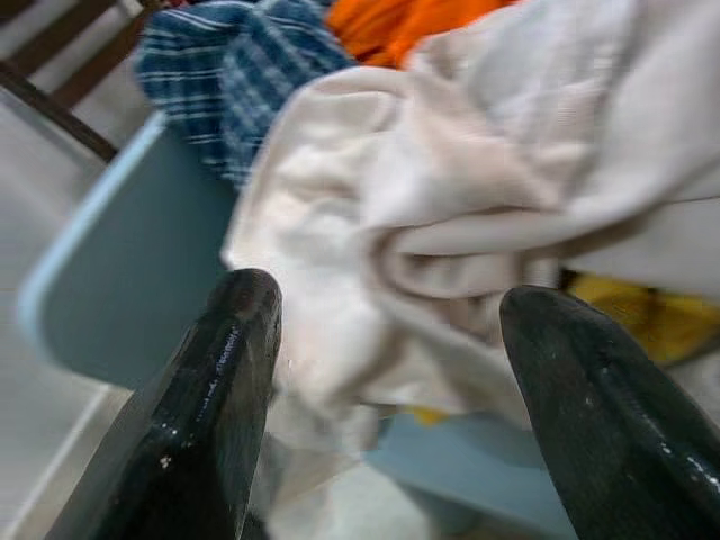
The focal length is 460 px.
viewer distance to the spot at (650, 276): 13.6 cm
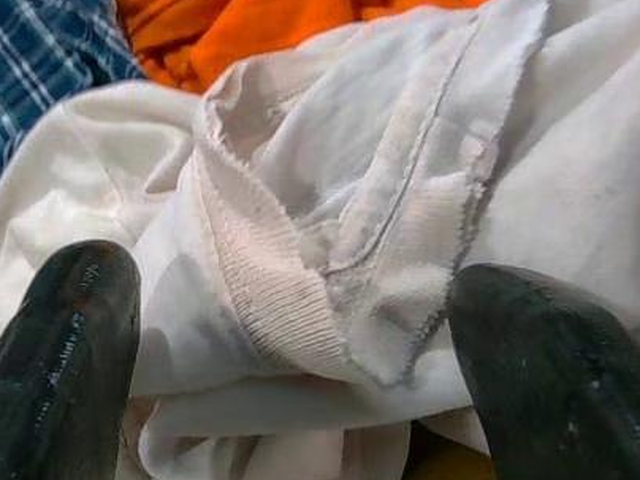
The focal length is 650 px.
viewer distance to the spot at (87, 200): 17.4 cm
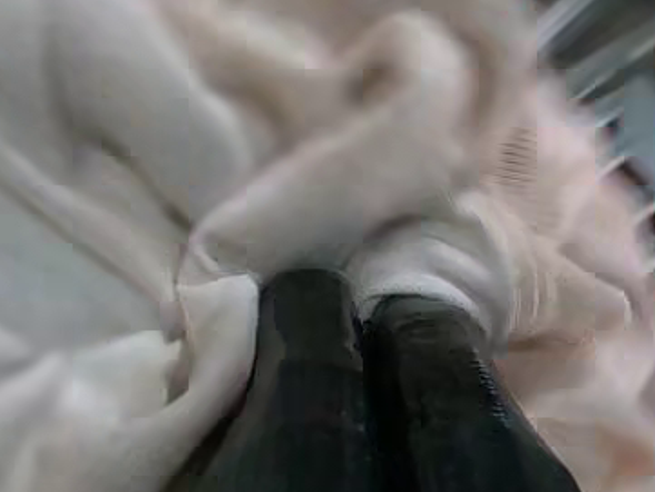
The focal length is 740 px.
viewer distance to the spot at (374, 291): 8.6 cm
